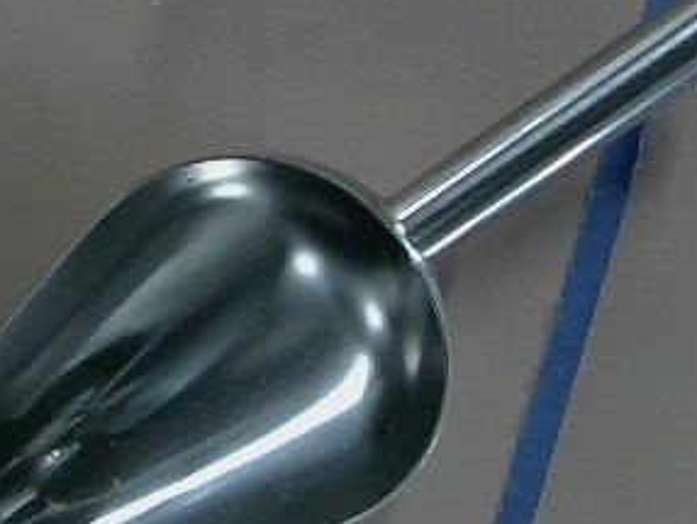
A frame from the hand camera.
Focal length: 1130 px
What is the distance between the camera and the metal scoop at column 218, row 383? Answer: 28.8 centimeters
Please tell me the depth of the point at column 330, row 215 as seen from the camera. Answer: 26.5 centimeters
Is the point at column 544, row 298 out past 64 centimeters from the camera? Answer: no
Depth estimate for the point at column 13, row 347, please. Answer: 28.7 centimeters
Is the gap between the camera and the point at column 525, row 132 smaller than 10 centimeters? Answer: no
